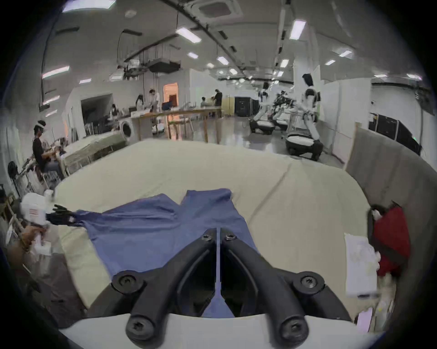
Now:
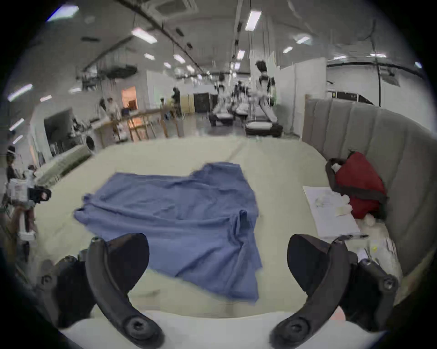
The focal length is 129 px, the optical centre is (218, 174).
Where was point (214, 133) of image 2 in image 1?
[253, 141]
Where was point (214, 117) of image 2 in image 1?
[255, 124]
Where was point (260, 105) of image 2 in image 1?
[304, 120]
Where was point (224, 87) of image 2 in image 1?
[268, 96]
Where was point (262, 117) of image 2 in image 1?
[303, 131]
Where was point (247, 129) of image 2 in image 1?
[287, 141]
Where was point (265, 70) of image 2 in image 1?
[311, 84]
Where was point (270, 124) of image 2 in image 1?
[312, 141]
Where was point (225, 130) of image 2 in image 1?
[264, 138]
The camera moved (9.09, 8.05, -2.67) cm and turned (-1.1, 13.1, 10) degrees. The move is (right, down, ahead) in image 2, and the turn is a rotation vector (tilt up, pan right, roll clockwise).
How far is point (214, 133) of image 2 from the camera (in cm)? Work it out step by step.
In image 1: (253, 141)
Lens distortion: small
Corrected for the turn = (253, 141) rotated by (1.1, -13.1, -10) degrees = (217, 136)
Disparity in x = 217 − 214 = 3 px, too small to triangulate
Depth by eye ≈ 300.4 cm
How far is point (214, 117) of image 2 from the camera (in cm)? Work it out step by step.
In image 1: (255, 124)
Lens distortion: small
Corrected for the turn = (255, 124) rotated by (1.1, -13.1, -10) degrees = (216, 120)
Disparity in y = 120 − 117 = 3 px, too small to triangulate
Depth by eye ≈ 343.3 cm
